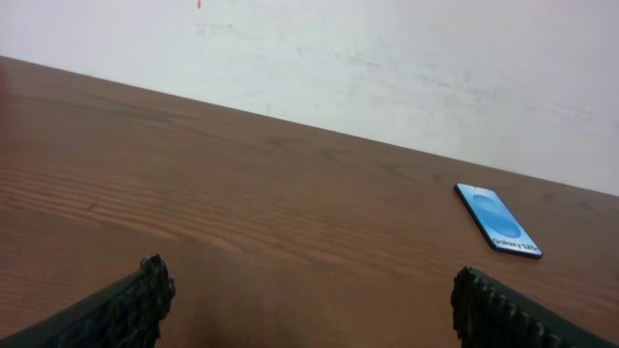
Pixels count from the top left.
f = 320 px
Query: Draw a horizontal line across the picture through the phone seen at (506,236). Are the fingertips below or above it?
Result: Below.
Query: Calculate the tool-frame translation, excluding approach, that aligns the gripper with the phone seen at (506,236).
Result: 0.272m to the right / 0.198m down.
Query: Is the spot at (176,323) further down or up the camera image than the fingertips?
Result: Down.
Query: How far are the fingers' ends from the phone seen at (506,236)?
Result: Approx. 0.440m.
